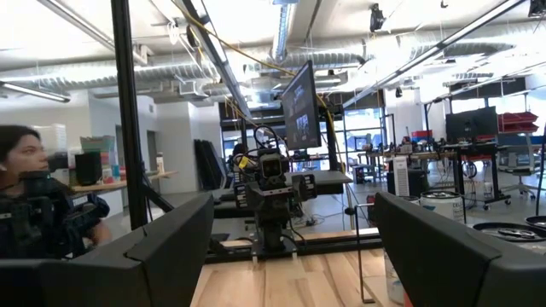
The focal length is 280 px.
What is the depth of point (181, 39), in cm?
336.0
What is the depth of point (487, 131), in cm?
354.4
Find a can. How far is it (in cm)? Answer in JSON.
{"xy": [442, 201], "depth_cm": 41.9}
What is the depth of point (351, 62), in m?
4.038
